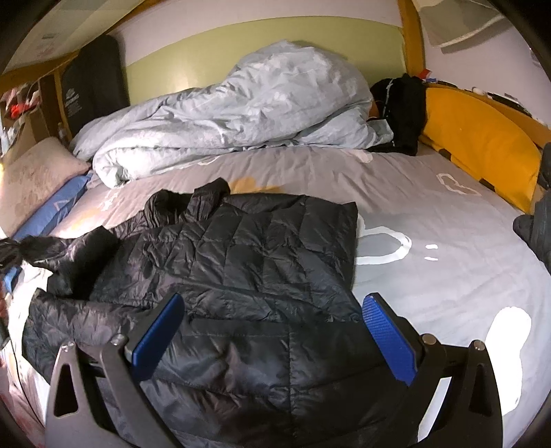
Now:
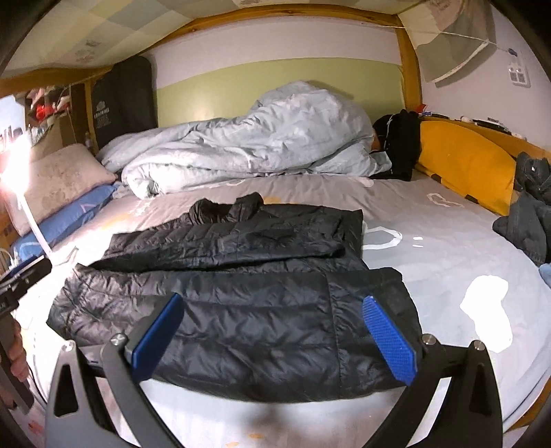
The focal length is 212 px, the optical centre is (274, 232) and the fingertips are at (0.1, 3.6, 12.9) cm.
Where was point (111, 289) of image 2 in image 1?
[61, 324]
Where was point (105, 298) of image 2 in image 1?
[58, 335]
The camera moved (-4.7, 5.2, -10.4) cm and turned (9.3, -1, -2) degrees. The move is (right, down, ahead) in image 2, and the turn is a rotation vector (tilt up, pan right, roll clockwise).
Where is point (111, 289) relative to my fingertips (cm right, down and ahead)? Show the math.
In image 1: (61, 324)
Lens distortion: too large to triangulate
Depth: about 23.5 cm
Right of the camera: about -24.1 cm
Down from the camera: about 8.5 cm
From the fingertips = (right, down, depth) - fingertips = (-24.1, 8.5, 23.5) - (0.1, 3.6, 12.9) = (-24.2, 4.9, 10.6) cm
Between the fingers? no
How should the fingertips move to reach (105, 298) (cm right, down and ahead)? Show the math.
In image 1: (58, 335)
Lens distortion: too large to triangulate
Depth: about 22.1 cm
Right of the camera: about -24.3 cm
Down from the camera: about 9.5 cm
From the fingertips = (right, down, depth) - fingertips = (-24.3, 9.5, 22.1) - (0.1, 3.6, 12.9) = (-24.4, 5.9, 9.2) cm
Between the fingers? no
